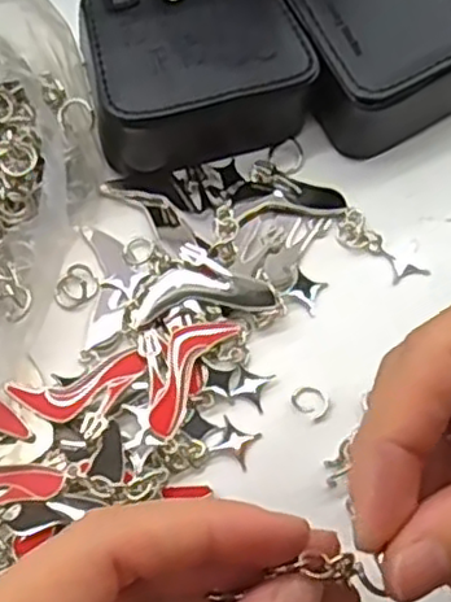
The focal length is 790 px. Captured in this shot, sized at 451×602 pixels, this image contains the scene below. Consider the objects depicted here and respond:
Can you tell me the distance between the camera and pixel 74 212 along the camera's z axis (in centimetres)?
29.1

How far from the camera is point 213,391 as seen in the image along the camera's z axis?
0.265 m

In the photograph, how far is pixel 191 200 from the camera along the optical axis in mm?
292

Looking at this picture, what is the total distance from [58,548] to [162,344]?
5.18 inches

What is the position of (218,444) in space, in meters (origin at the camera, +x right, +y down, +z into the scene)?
(-0.002, 0.048, 0.261)

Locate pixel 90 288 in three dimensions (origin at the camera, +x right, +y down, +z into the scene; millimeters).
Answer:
(-48, -4, 278)

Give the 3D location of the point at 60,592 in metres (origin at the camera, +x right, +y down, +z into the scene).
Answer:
(-0.030, 0.052, 0.136)

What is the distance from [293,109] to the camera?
0.301 metres

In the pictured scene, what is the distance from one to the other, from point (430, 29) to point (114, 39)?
0.108 meters

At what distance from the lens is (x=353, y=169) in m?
0.307

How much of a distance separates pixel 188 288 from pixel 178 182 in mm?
44

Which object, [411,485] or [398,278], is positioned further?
[398,278]

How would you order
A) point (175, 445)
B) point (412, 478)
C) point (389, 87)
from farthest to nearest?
point (389, 87) > point (175, 445) > point (412, 478)

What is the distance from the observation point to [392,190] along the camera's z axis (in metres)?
0.306

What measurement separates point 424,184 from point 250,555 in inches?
7.61

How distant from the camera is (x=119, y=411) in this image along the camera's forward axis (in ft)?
0.845

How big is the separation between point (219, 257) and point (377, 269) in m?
0.058

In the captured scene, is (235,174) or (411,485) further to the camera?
(235,174)

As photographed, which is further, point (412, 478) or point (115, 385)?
point (115, 385)

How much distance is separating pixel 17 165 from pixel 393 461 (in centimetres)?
17.3

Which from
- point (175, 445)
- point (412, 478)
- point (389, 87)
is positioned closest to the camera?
point (412, 478)

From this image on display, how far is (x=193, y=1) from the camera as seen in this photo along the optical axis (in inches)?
11.52

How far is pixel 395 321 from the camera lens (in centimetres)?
28.5
